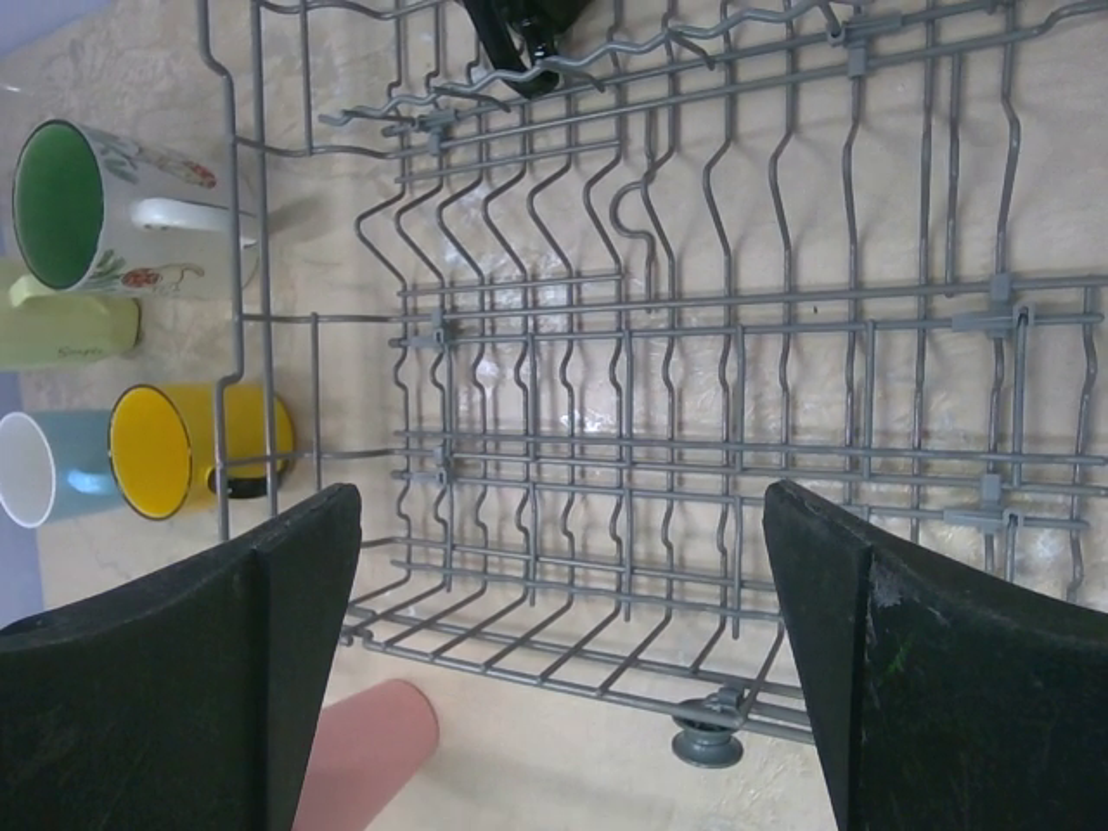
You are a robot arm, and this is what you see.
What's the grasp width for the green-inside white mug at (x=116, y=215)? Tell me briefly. I'd say 9.6 centimeters.
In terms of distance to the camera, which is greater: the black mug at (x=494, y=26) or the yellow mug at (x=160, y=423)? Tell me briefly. It's the yellow mug.
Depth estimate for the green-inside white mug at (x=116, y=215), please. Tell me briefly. About 39.7 centimeters.
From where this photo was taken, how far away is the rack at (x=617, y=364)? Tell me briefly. It's roughly 36.9 centimeters from the lens.
